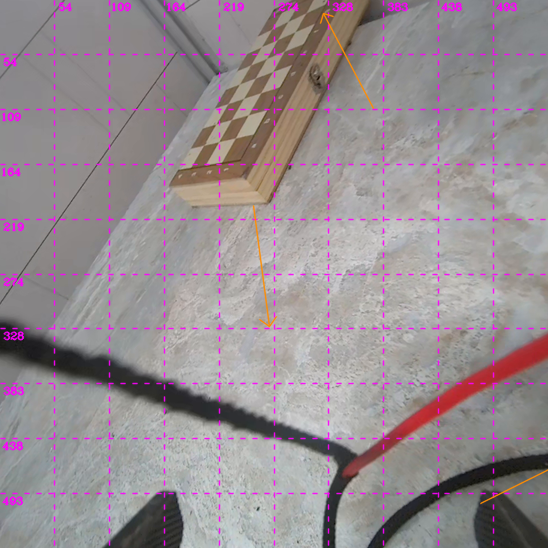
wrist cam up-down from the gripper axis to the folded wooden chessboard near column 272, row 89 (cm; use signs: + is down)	-9.2
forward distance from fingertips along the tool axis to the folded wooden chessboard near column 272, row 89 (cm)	31.9
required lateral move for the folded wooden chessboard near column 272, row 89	left
